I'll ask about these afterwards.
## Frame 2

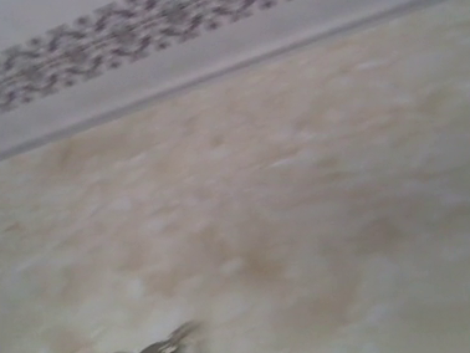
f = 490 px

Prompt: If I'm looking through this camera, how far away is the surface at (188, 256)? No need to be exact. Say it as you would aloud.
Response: thirty-eight centimetres

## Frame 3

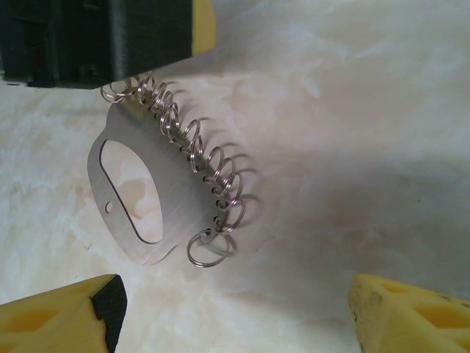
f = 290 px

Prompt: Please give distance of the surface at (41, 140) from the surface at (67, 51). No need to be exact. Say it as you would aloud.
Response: twenty-one centimetres

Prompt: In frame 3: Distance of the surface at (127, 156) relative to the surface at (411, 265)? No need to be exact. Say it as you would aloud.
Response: nineteen centimetres

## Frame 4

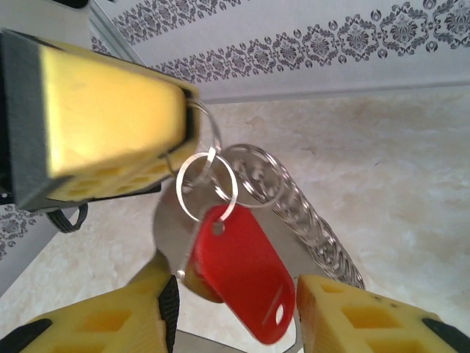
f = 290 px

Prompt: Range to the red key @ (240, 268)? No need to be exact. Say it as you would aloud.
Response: eight centimetres

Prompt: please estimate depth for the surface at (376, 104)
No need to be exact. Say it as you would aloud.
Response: forty-one centimetres

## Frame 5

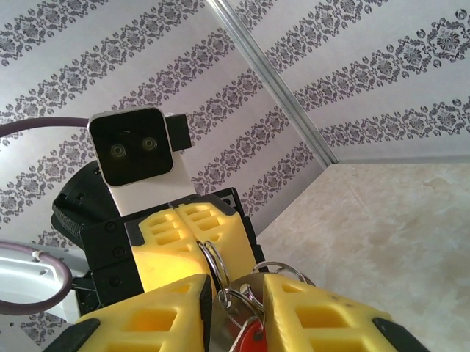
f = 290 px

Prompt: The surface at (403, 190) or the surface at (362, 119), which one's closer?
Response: the surface at (403, 190)

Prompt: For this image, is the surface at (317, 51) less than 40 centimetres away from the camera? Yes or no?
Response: no

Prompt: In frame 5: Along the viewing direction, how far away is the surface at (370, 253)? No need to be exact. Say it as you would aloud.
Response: forty-eight centimetres

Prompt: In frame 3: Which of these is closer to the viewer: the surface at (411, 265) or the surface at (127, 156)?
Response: the surface at (411, 265)

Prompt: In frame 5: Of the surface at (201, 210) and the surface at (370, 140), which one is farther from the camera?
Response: the surface at (370, 140)

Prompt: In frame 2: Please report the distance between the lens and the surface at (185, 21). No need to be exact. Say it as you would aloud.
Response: forty-nine centimetres

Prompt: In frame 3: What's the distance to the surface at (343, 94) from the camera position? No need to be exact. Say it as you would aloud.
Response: fifteen centimetres

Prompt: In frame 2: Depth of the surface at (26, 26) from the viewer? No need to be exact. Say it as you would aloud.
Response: forty-nine centimetres

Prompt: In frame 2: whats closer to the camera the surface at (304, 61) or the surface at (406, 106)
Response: the surface at (406, 106)

